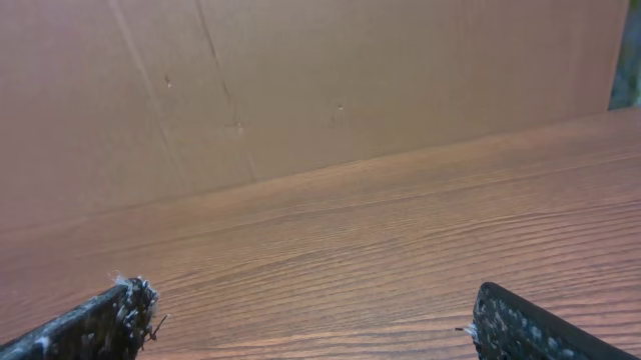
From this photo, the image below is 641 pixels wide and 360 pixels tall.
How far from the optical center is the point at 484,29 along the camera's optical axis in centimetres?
53.4

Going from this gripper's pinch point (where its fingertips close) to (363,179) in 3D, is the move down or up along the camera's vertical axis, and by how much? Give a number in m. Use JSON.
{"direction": "up", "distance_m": 0.033}

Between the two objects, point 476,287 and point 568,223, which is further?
point 568,223

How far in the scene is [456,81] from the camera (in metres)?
0.572

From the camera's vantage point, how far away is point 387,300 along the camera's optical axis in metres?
0.320

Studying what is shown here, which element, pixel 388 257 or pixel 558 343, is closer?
pixel 558 343

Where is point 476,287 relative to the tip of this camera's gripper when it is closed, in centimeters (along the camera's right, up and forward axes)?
(15.2, -7.0, 21.4)

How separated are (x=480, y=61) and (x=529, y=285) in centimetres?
40.6

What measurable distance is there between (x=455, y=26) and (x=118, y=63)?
58.3 centimetres

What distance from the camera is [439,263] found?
34.8 cm

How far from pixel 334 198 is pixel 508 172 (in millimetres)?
263

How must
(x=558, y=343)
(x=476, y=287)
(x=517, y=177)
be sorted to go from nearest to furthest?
(x=558, y=343) → (x=476, y=287) → (x=517, y=177)

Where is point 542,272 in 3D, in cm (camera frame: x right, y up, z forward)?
(21.4, -9.0, 30.7)

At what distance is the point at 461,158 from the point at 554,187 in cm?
15.2

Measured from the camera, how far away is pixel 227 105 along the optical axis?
600 mm

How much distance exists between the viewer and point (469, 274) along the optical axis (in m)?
0.325

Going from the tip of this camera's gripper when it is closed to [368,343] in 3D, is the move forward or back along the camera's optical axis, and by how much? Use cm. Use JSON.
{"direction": "forward", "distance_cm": 18.9}

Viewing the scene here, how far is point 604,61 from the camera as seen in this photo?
0.552 meters

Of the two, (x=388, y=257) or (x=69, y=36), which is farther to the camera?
(x=69, y=36)

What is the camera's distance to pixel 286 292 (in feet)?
1.185

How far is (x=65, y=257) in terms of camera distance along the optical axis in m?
0.555

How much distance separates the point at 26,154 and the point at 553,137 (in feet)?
3.250

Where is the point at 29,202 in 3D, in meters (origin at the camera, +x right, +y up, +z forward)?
(-0.624, -0.052, 0.698)

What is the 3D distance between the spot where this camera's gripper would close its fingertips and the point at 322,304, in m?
0.259

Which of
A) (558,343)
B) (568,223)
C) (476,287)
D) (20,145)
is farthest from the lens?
(20,145)

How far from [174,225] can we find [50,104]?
33.8cm

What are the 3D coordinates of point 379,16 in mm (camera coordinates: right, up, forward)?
(101, 266, 529)
